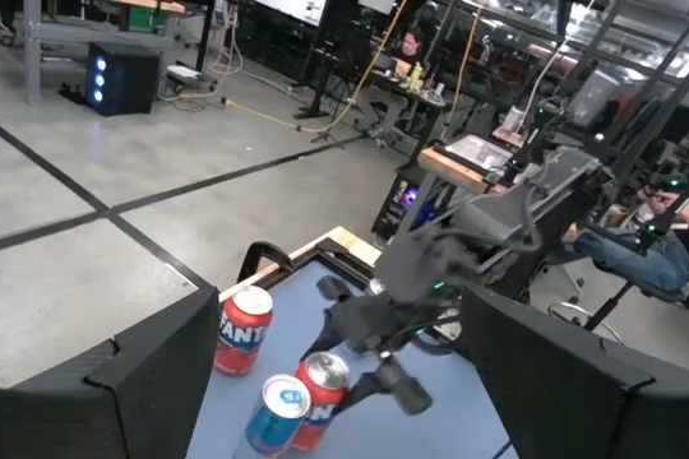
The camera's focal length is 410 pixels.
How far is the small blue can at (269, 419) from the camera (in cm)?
42.7
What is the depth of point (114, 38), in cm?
286.3
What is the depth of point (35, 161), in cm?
221.2
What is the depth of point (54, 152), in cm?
232.2
